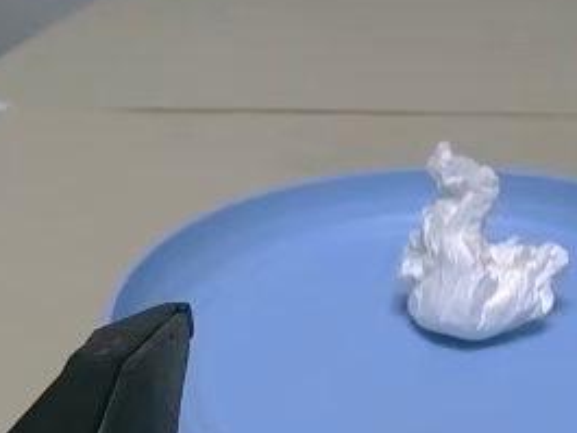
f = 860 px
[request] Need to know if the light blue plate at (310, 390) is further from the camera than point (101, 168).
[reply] no
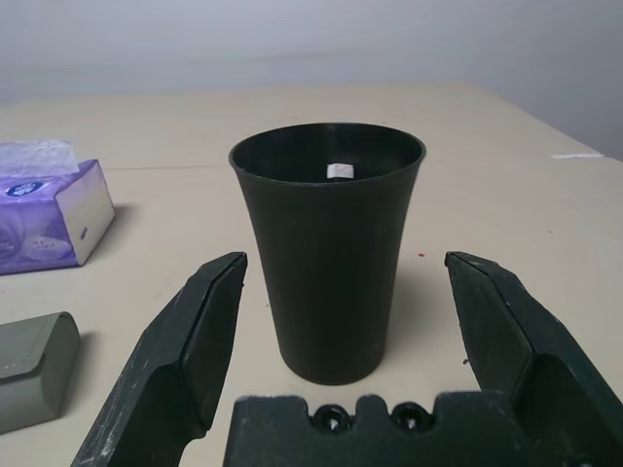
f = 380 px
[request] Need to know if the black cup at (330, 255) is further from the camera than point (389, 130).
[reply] no
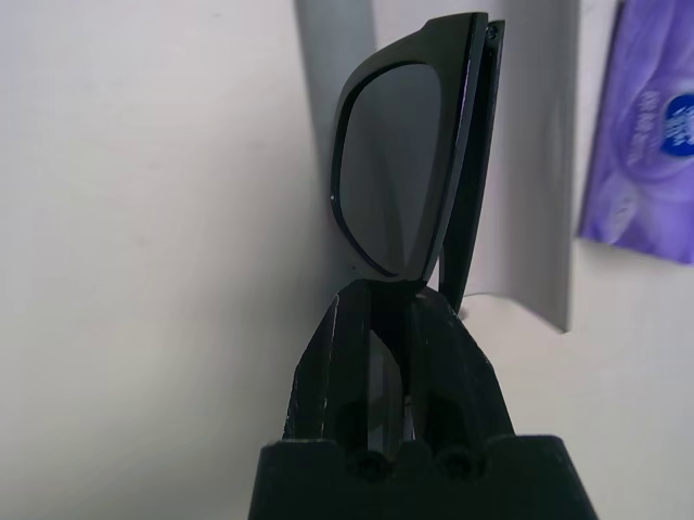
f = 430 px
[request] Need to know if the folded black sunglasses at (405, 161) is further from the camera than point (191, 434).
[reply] no
